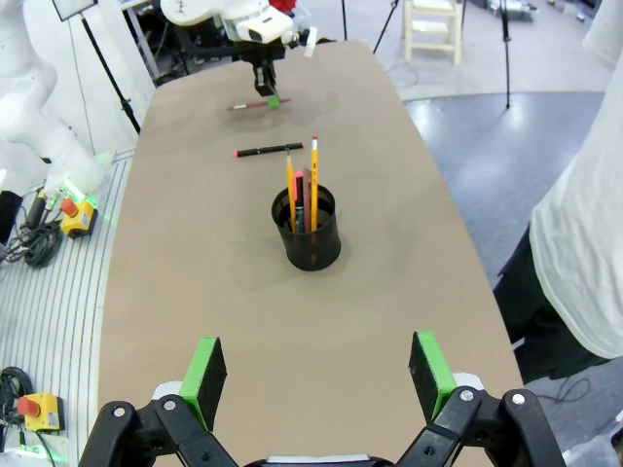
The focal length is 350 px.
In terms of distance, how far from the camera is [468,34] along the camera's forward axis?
257.5 cm

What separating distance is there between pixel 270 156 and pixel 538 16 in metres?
4.288

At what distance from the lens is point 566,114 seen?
1.919 m

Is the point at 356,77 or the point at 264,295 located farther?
the point at 356,77

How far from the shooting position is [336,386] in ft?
1.358

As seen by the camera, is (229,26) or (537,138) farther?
(537,138)

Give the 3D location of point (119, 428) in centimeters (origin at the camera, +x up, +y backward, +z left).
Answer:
(-5.8, -8.8, 6.0)

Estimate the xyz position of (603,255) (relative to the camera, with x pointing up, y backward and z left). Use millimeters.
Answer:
(-18, -376, -411)

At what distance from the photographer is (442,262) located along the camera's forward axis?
48.2 centimetres

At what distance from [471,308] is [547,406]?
109.0cm

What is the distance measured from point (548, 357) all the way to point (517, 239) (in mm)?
1050

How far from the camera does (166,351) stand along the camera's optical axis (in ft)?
1.529

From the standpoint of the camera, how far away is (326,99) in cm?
71.6

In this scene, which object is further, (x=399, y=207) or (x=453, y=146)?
(x=453, y=146)

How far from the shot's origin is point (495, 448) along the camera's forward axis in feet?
0.309

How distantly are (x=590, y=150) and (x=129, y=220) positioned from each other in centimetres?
78.2

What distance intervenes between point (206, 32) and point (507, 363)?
10.143 ft

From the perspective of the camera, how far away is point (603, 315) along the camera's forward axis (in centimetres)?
40.6

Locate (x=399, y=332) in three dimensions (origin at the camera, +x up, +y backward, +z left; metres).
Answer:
(-0.116, -0.439, -0.114)

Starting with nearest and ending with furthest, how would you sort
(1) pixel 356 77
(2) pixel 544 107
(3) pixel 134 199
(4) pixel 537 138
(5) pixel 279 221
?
1. (5) pixel 279 221
2. (3) pixel 134 199
3. (1) pixel 356 77
4. (4) pixel 537 138
5. (2) pixel 544 107

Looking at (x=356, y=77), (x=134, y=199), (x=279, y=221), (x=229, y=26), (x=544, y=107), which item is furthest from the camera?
(x=544, y=107)

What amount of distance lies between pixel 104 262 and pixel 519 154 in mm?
2071

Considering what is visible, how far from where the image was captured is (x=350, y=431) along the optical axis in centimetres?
38.2
